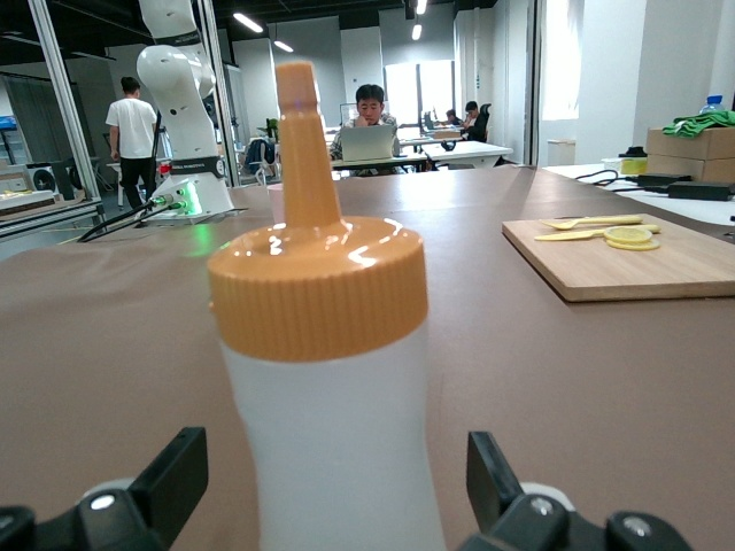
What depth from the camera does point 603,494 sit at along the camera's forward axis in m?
0.219

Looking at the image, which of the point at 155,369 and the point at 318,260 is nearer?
the point at 318,260

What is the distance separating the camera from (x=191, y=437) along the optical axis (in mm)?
138

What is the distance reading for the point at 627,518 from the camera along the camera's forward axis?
0.098 metres

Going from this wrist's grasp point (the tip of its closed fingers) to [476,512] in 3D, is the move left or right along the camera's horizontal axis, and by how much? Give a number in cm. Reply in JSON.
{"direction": "right", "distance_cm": 4.4}

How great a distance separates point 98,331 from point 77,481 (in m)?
0.254

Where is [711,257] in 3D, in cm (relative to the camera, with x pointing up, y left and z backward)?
(2.2, -38.4, -49.5)

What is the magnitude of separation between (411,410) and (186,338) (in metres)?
0.385

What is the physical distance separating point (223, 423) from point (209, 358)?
104 millimetres

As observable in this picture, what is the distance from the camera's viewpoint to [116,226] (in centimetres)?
107.4

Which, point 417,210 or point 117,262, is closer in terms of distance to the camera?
point 117,262

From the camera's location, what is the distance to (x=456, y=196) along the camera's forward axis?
1.131 m

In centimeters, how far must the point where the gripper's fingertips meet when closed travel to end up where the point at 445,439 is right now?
12.5

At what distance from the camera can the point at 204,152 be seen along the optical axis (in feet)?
3.531

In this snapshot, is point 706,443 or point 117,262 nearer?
point 706,443

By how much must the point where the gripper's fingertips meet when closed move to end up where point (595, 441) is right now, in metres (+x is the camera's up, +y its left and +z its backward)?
(-0.035, -0.141, -0.091)

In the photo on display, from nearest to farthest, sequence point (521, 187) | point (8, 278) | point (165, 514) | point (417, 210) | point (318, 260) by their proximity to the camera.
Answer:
point (318, 260)
point (165, 514)
point (8, 278)
point (417, 210)
point (521, 187)

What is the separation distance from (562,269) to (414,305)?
17.71 inches

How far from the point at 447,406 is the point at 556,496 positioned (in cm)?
19.3

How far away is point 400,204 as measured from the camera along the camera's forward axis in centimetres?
108.1

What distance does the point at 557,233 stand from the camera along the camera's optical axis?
64.8 cm

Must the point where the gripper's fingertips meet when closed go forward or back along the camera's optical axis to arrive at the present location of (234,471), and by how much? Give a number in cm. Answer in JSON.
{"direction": "forward", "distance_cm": 9.2}

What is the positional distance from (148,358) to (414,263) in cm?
37.8

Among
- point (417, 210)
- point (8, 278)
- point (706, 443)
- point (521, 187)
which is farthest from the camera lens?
point (521, 187)

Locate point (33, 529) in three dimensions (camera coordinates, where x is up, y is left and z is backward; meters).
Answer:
(-0.058, 0.077, -0.101)

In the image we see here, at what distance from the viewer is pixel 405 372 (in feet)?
0.332

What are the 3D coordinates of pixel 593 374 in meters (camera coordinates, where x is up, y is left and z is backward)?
(-0.071, -0.162, -0.321)
